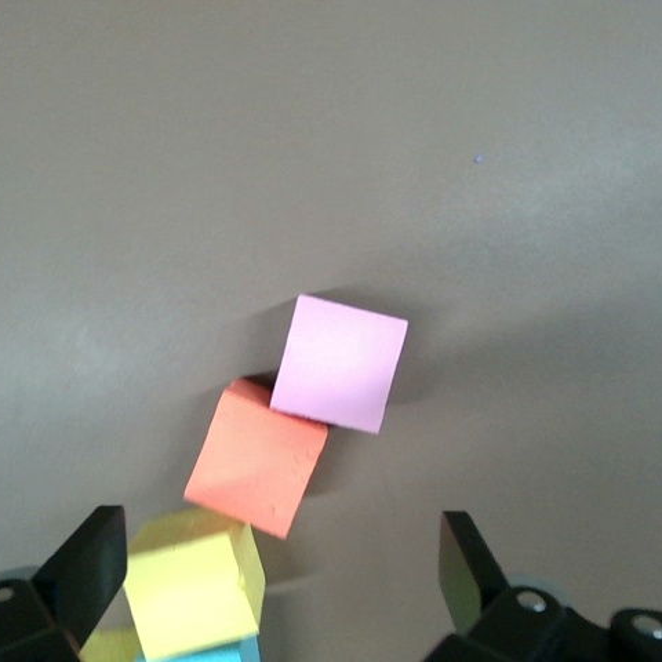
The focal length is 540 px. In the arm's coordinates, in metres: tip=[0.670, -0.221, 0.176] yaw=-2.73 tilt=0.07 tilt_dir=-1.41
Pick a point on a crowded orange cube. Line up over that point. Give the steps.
Crowded orange cube: pixel (257, 457)
Where the gripper would land: (294, 449)
Error right in the image ≈ -0.020 m
Error up in the image ≈ -0.003 m
Image right, in the arm's axes = (cos(yaw), sin(yaw)) = (cos(-2.73), sin(-2.73)) = (-0.916, -0.400)
Image up, in the arm's axes = (-sin(yaw), cos(yaw)) = (0.400, -0.916)
Move = error right × image right + error up × image up = -0.020 × (-0.916, -0.400) + (-0.003) × (0.400, -0.916) = (0.017, 0.011) m
Goal = tip + move = (0.670, -0.221) + (0.017, 0.011) = (0.687, -0.210) m
Length of the move = √(0.017² + 0.011²) = 0.02025 m
Lined up already (within 0.02 m)? 0.02025 ≥ 0.02, so no
